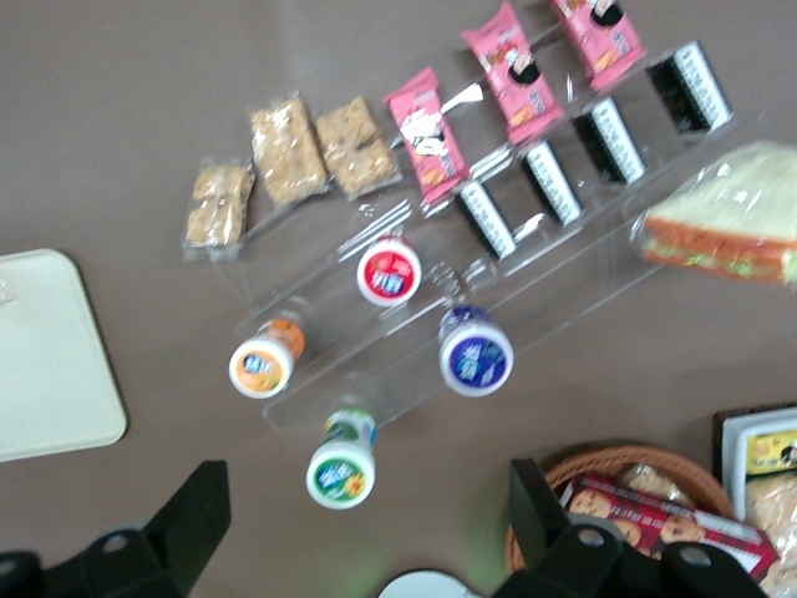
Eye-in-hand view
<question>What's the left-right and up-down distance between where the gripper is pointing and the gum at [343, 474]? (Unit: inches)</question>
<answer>1.6 left and 4.7 down</answer>
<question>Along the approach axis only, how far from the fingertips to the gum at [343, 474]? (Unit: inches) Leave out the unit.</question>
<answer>8.9</answer>
